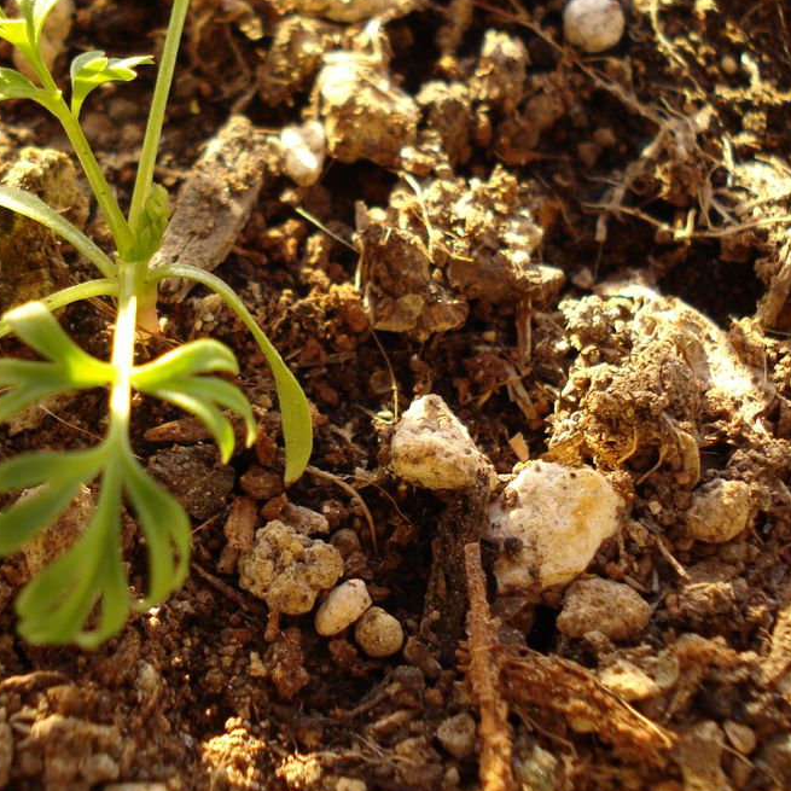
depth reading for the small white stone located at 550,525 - 10.9 cm
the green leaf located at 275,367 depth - 10.5 cm
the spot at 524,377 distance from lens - 12.0 cm
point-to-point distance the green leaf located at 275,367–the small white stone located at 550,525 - 2.4 cm
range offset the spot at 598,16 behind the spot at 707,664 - 3.3 cm
